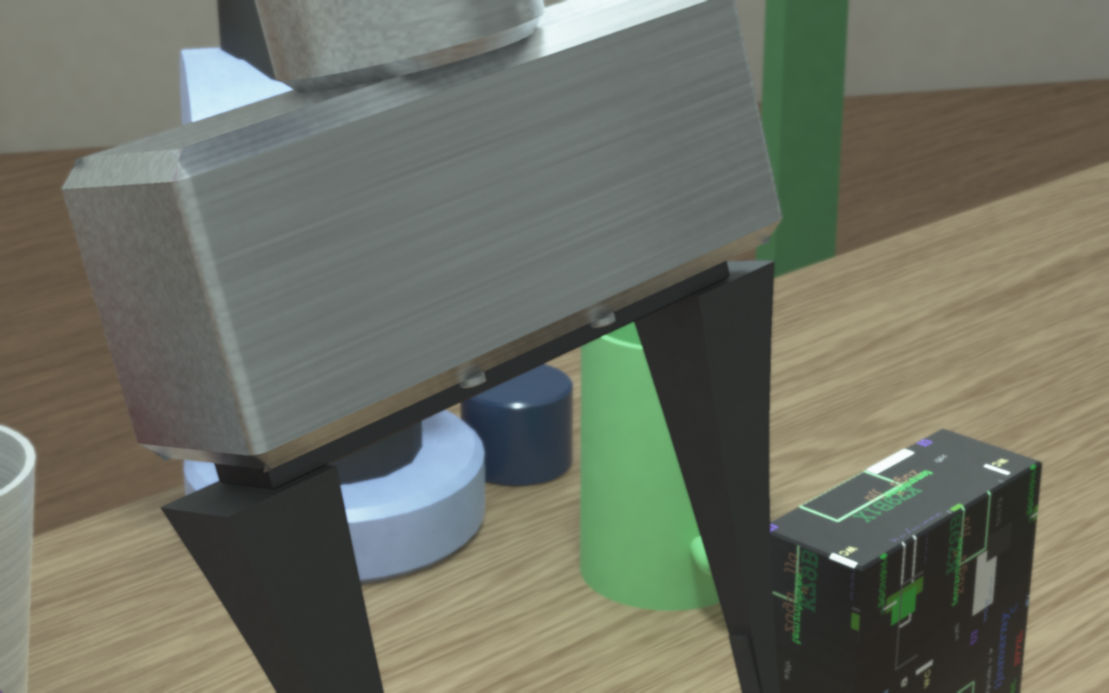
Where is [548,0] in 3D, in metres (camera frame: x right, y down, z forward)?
(-0.012, -0.641, 3.979)

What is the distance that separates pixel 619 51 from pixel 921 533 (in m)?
0.223

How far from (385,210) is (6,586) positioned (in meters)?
0.425

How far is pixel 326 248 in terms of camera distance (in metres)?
0.364

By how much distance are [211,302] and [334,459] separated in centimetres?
4.4

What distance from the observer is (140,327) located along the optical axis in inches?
14.53

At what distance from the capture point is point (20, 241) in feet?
11.212

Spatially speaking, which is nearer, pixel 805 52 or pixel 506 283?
pixel 506 283

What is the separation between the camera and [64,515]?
8.308ft

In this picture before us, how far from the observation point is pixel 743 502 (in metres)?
0.454

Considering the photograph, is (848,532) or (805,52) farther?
(805,52)

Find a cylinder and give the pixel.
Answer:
(524, 427)

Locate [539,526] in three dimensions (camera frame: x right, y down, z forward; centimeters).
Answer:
(-0.7, 7.9, 94.2)

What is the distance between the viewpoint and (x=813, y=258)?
8.746 ft

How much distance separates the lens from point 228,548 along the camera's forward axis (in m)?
0.370

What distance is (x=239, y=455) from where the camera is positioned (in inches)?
14.17

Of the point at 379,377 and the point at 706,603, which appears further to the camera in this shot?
the point at 706,603

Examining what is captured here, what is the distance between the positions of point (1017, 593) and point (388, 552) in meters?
0.326
